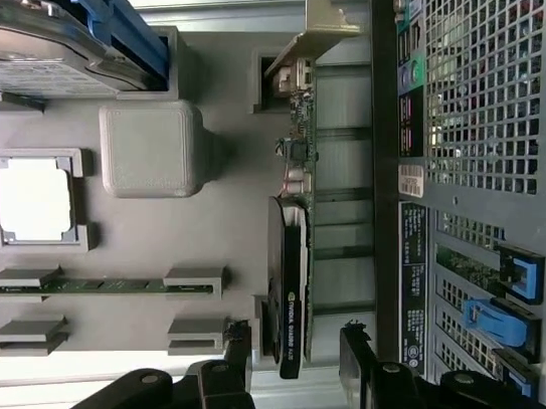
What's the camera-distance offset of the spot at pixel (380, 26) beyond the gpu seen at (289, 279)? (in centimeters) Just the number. 5
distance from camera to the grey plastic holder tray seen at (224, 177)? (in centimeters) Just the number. 26
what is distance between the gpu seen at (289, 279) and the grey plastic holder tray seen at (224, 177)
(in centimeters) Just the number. 10
